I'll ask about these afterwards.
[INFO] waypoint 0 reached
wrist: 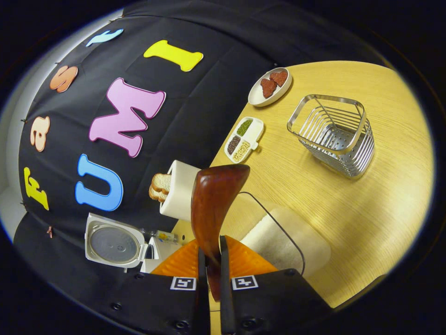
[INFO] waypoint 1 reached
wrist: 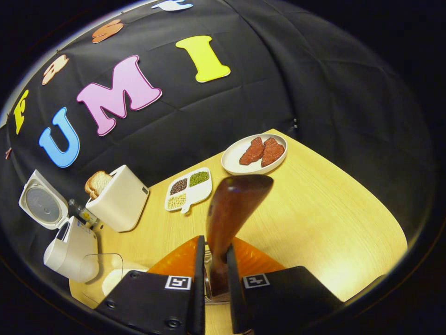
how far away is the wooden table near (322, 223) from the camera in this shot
7.3 inches
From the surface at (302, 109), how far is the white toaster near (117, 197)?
35.1 inches
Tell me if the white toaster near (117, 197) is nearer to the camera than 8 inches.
no
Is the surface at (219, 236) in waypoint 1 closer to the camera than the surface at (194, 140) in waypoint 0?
yes
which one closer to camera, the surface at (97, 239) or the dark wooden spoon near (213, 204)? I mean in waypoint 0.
the dark wooden spoon near (213, 204)
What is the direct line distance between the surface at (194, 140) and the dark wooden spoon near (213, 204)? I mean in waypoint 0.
24.9 inches
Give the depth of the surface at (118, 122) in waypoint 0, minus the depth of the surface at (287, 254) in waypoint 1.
14.0 inches
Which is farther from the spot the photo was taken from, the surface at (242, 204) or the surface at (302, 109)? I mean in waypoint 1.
the surface at (302, 109)
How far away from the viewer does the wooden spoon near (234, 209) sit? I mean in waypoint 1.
3.1 inches
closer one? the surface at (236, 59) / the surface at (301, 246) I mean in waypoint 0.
the surface at (301, 246)
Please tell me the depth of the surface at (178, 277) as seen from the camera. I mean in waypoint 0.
2.4 inches
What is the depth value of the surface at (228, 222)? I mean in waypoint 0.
15.0 inches
